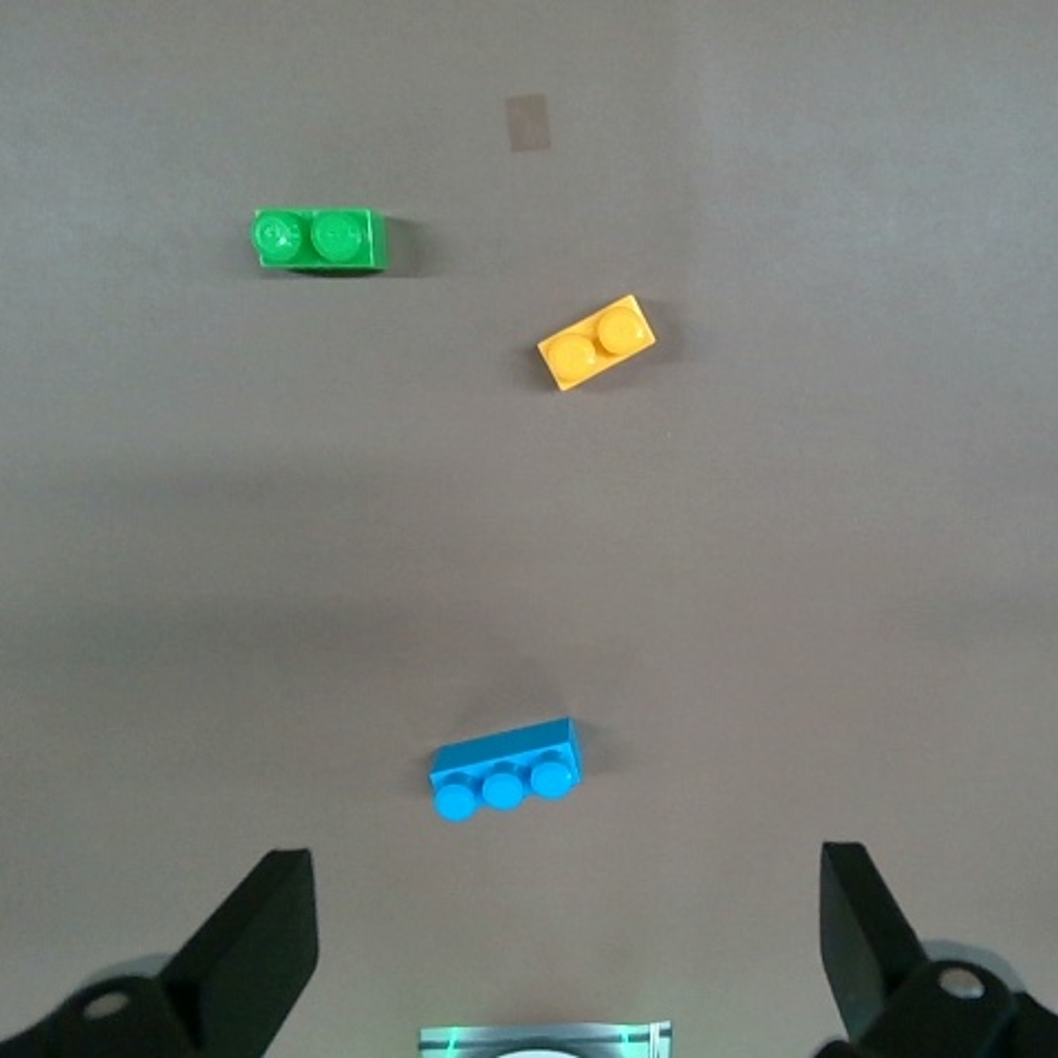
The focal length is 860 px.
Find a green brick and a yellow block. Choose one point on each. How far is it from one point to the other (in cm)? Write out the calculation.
Green brick: at (303, 241), depth: about 45.8 cm
Yellow block: at (616, 331), depth: about 47.8 cm
Gap across the image: about 17.4 cm
Depth gap = 47.8 - 45.8 = 2.0 cm
Total distance = sqrt(gap across the image^2 + depth gap^2) = sqrt(17.4^2 + 2.0^2) = 17.5 cm
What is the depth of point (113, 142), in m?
0.48
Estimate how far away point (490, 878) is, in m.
0.62
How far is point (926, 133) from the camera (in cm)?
50.8
